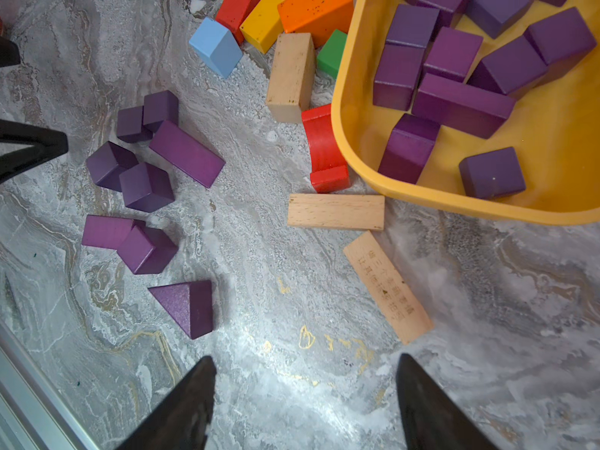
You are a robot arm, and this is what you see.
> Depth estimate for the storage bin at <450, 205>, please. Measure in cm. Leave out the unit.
13.3
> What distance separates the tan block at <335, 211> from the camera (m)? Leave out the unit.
0.199
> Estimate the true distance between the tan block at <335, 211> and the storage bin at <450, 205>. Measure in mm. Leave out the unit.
83
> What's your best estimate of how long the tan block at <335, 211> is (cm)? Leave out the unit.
7.4
